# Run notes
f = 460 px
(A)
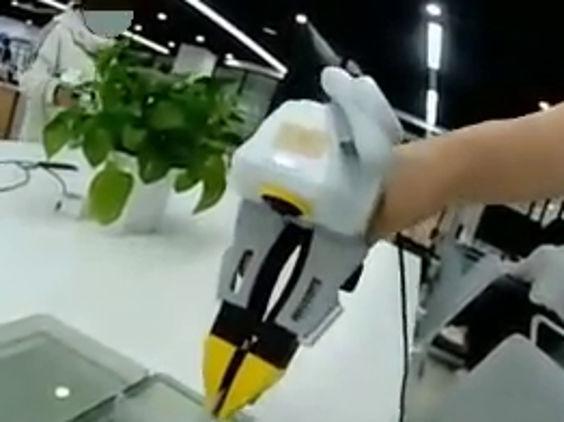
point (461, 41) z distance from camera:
428.9 cm.
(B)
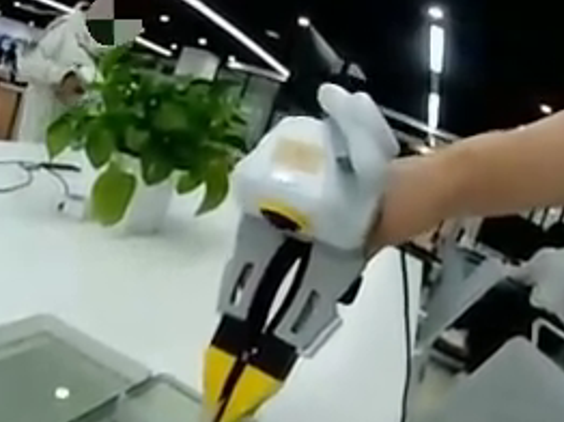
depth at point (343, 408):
43.6 cm.
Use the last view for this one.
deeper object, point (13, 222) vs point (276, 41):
Point (276, 41).
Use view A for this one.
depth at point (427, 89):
534.0 cm.
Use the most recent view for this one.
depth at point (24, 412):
22.2 cm.
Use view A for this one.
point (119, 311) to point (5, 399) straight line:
23.0 cm.
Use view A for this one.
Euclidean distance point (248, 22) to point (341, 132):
555.3 cm.
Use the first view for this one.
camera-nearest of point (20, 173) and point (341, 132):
Point (341, 132).
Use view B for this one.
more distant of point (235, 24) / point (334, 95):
Point (235, 24).
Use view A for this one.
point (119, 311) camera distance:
45.6 cm.
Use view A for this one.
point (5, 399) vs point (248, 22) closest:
Point (5, 399).
